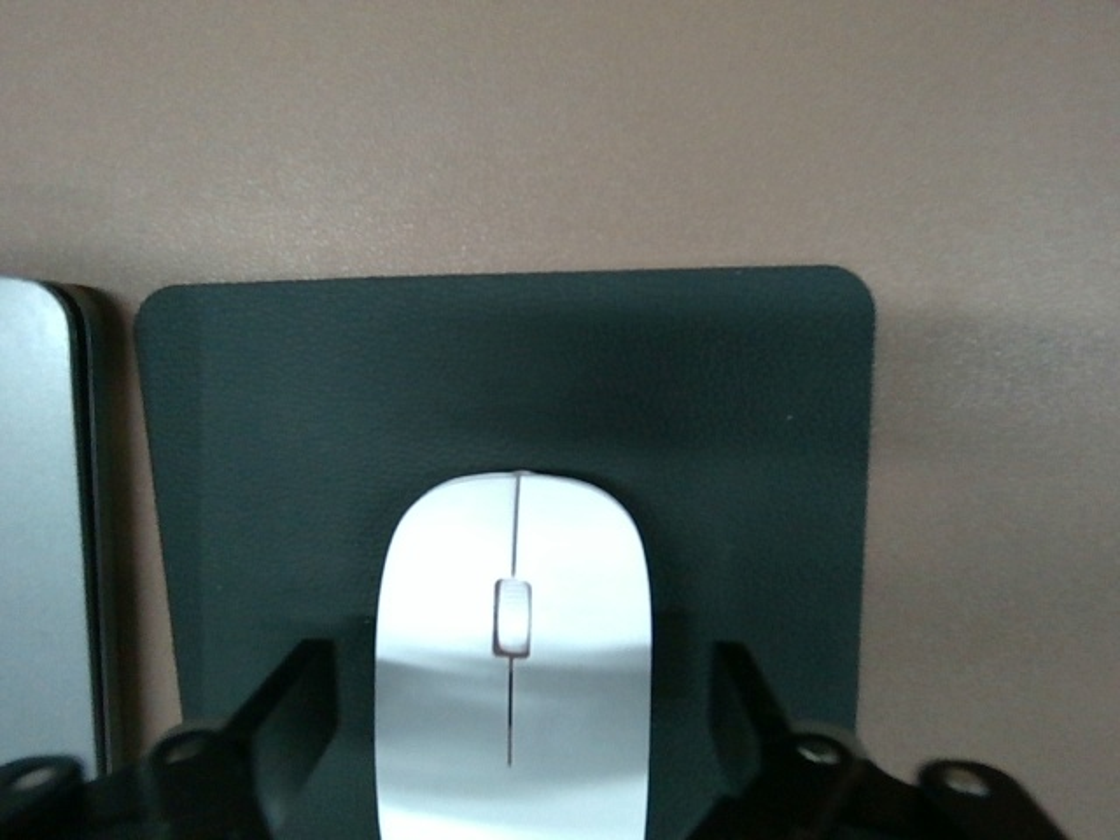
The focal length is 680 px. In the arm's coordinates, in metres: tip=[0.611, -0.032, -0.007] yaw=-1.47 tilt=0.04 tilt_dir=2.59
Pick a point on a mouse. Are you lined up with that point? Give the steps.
Mouse: at (513, 658)
Spot straight below the gripper: (523, 684)
Error right in the image: about 0.000 m
Error up in the image: about 0.017 m
Image right, in the arm's axes = (cos(yaw), sin(yaw)) = (cos(-1.47), sin(-1.47)) = (0.101, -0.995)
Image up, in the arm's axes = (-sin(yaw), cos(yaw)) = (0.995, 0.101)
Move = error right * image right + error up * image up = 0.000 * (0.101, -0.995) + 0.017 * (0.995, 0.101) = (0.017, 0.002) m
New position = tip + move = (0.611, -0.032) + (0.017, 0.002) = (0.628, -0.030) m
Distance to move = sqrt(0.017^2 + 0.002^2) = 0.017 m
Lined up (within 0.02 m)? 0.017 < 0.02, so yes
